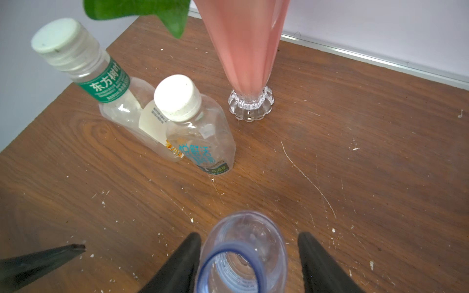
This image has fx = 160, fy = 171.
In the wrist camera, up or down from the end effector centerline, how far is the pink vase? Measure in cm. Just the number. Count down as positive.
-11.7

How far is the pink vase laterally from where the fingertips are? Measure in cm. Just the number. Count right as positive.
-0.1

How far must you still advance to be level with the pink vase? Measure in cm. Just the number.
12.8

